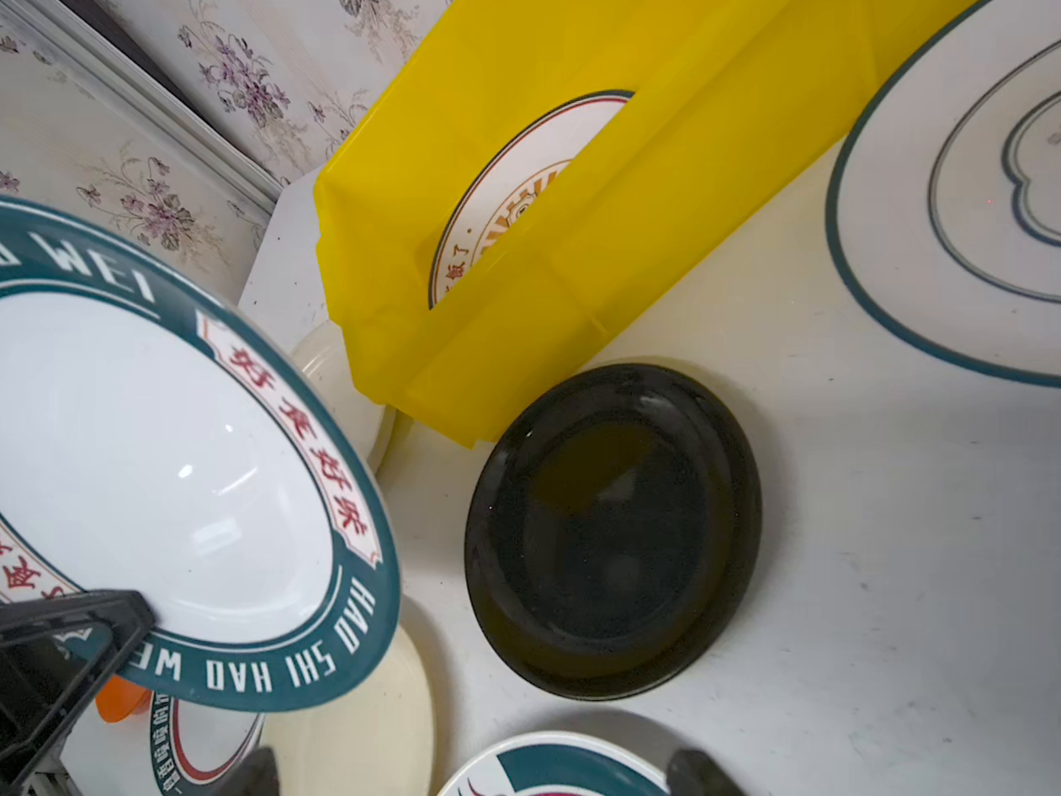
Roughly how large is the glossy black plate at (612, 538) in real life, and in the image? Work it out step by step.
Physical span ≈ 14.5 cm
Edge pixels: (613, 365), (613, 697)
Span in pixels = 697 - 365 = 332 px
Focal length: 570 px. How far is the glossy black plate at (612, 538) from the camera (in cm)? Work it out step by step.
Depth = focal length · physical span / span in pixels = 570 · 14.5 / 332 = 24.9 cm
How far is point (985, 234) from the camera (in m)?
0.217
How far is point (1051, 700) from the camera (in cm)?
16.5
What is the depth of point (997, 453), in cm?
19.2
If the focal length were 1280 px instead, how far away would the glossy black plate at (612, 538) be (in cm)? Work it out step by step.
Depth = focal length · physical span / span in pixels = 1280 · 14.5 / 332 = 55.9 cm
